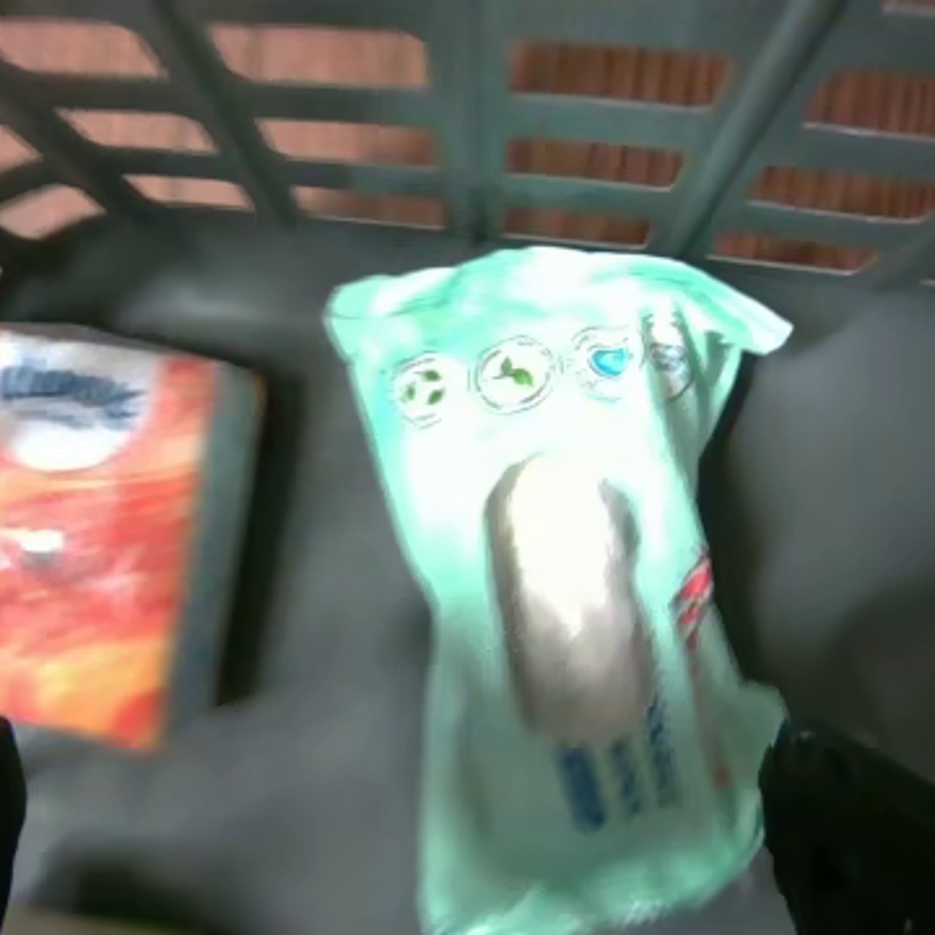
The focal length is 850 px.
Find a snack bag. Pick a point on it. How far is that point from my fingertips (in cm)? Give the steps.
Where the fingertips would meet: at (377, 767), depth ≈ 9.5 cm
Snack bag: at (99, 427), depth ≈ 15.2 cm
Ahead = object depth - fingertip depth = 15.2 - 9.5 = 5.7 cm
Right of the fingertips ≈ -5.1 cm
Down from the fingertips ≈ -4.1 cm
Straight-line distance = √(ahead² + right² + down²) = √(5.7² + (-5.1)² + (-4.1)²) = 8.7 cm
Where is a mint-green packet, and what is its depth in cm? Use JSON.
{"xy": [544, 359], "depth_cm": 14.0}
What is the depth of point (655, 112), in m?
0.107
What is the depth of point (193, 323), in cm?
17.8
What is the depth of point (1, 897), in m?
0.094
